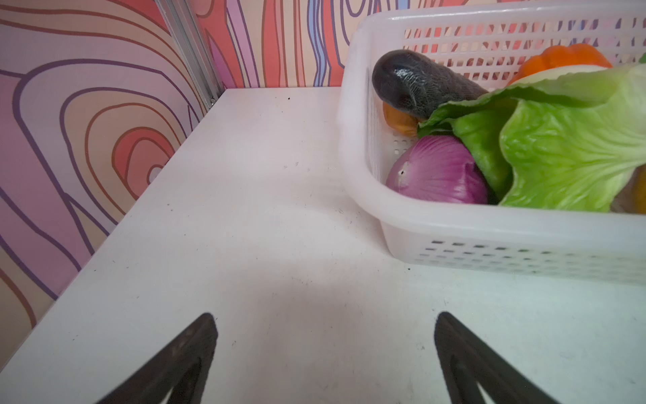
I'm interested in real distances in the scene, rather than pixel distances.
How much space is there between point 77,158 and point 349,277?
32.1 centimetres

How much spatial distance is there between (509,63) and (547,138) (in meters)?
0.192

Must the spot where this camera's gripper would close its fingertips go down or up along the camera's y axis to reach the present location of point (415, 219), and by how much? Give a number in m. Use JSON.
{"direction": "up", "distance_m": 0.043}

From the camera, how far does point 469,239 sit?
8.3 cm

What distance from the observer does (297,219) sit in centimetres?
21.8

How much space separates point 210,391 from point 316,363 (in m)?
0.068

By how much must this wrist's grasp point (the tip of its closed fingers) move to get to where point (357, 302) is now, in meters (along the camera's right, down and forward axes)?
(0.025, 0.021, 0.072)

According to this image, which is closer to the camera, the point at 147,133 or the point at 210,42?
the point at 147,133

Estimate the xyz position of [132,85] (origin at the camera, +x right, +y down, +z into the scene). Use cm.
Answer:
(-26.0, -14.2, 30.3)

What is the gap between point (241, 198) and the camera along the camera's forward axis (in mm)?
241

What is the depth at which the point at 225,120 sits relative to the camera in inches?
13.36

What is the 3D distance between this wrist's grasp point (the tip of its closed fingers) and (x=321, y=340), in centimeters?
7.1

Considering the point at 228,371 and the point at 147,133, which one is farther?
the point at 147,133

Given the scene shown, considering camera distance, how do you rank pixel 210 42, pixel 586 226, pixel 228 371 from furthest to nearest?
1. pixel 210 42
2. pixel 228 371
3. pixel 586 226

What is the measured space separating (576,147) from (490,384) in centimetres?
13.7

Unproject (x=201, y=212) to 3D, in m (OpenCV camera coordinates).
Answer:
(-0.128, 0.014, 0.233)

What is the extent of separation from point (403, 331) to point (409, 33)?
0.275m

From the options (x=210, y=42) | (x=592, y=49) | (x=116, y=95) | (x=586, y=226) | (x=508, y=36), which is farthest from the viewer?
(x=210, y=42)

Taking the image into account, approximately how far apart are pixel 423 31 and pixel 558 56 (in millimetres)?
123

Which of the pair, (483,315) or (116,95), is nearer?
(483,315)

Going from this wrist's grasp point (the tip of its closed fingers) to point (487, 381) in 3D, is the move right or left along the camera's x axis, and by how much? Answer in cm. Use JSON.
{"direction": "right", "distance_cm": 4.8}

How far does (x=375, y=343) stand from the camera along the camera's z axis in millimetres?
150

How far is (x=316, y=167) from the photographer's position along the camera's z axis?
0.856 feet

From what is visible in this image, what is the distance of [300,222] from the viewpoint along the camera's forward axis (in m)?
0.214

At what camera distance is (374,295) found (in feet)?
0.552

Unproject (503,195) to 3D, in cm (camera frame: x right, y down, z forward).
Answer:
(10.6, -0.2, 13.4)

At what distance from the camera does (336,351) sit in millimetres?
149
